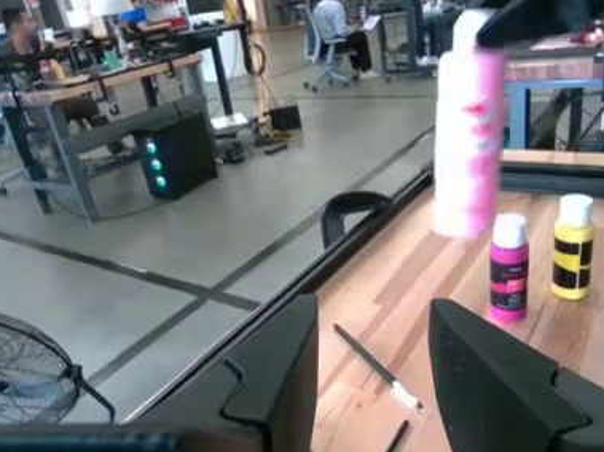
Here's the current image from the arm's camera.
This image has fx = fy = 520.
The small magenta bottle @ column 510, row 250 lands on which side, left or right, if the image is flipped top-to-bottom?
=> right
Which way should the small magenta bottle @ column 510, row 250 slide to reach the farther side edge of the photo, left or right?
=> left
